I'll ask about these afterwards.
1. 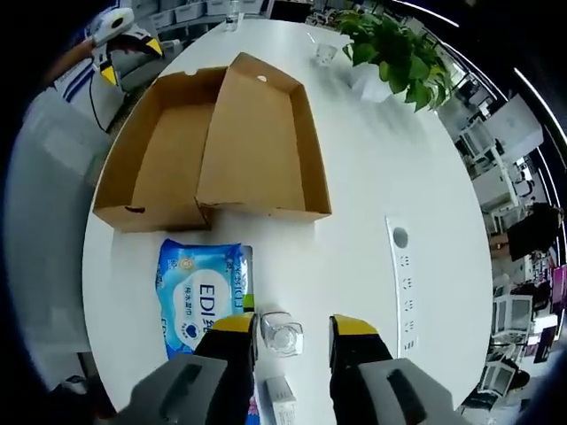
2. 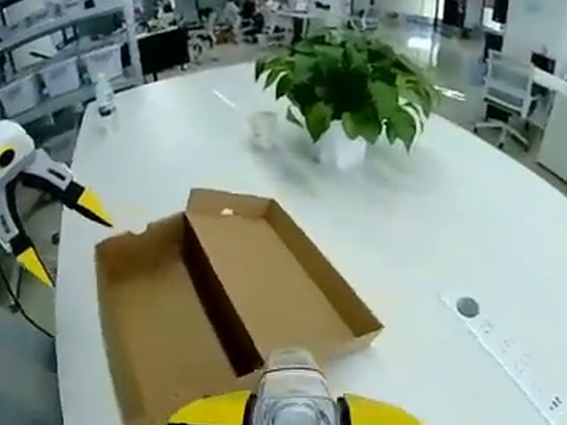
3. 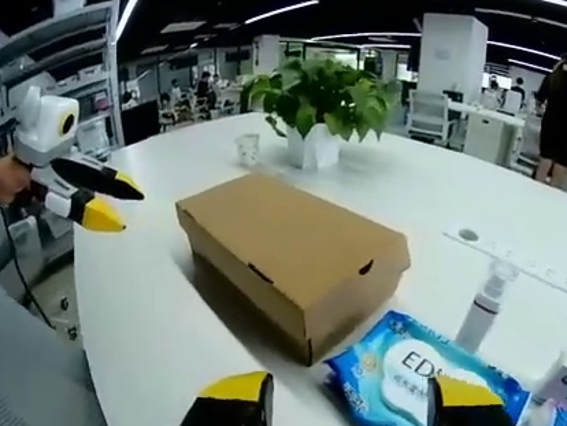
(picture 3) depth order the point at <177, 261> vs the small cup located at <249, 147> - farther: small cup located at <249, 147>
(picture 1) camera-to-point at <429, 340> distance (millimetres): 264
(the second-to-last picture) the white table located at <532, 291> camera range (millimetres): 460
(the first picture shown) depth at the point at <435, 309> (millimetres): 288
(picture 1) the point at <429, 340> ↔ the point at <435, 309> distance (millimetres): 71
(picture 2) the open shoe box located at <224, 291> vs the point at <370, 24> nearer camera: open shoe box located at <224, 291>
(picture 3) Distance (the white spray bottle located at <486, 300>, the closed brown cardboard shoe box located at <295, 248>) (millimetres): 192
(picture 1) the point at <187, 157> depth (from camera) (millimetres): 262
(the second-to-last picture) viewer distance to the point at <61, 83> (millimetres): 1810
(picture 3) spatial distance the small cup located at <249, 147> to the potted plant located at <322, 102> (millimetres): 259
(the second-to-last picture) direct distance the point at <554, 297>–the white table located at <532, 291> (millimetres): 54
